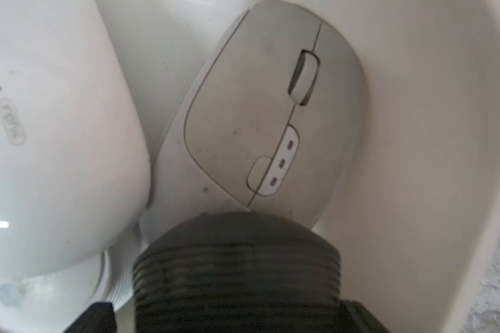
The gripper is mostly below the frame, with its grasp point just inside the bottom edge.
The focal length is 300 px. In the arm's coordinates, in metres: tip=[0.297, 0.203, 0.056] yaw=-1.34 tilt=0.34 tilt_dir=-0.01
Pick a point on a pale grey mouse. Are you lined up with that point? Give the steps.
Pale grey mouse: at (271, 112)
Going straight down, the gripper lands at: (222, 249)
Offset right in the image ≈ 0.013 m
Offset up in the image ≈ 0.061 m
Image right, in the arm's axes = (cos(yaw), sin(yaw)) = (cos(-1.34), sin(-1.34)) = (0.229, -0.973)
Image up, in the arm's axes = (-sin(yaw), cos(yaw)) = (0.973, 0.229)
Move = offset right · image right + offset up · image up = 0.013 · (0.229, -0.973) + 0.061 · (0.973, 0.229) = (0.062, 0.001) m
Target = tip + move = (0.297, 0.203) + (0.062, 0.001) = (0.359, 0.204) m
Length of the move = √(0.062² + 0.001²) = 0.062 m
Lined up (within 0.02 m)? 0.062 ≥ 0.02, so no
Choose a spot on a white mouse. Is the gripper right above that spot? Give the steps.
White mouse: at (0, 112)
Going straight down, the gripper lands at: (222, 249)
Offset right in the image ≈ -0.057 m
Offset up in the image ≈ 0.061 m
Image right, in the arm's axes = (cos(yaw), sin(yaw)) = (cos(-1.34), sin(-1.34)) = (0.229, -0.973)
Image up, in the arm's axes = (-sin(yaw), cos(yaw)) = (0.973, 0.229)
Move = offset right · image right + offset up · image up = -0.057 · (0.229, -0.973) + 0.061 · (0.973, 0.229) = (0.046, 0.069) m
Target = tip + move = (0.297, 0.203) + (0.046, 0.069) = (0.343, 0.272) m
Length of the move = √(0.046² + 0.069²) = 0.083 m
Lined up (within 0.02 m)? 0.083 ≥ 0.02, so no
